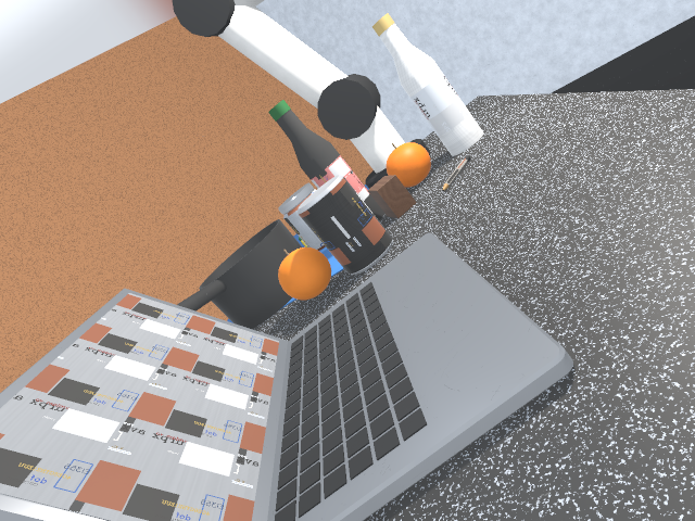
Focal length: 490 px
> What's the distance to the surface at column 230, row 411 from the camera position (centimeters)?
39.1 cm
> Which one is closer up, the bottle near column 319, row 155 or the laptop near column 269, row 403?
the laptop
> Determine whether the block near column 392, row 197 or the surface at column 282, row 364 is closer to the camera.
the surface at column 282, row 364
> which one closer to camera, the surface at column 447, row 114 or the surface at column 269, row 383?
the surface at column 269, row 383
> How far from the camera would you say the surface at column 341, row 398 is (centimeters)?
36.1 cm
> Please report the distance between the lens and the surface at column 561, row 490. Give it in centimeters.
20.1 cm
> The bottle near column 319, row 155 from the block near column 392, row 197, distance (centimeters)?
12.8 cm
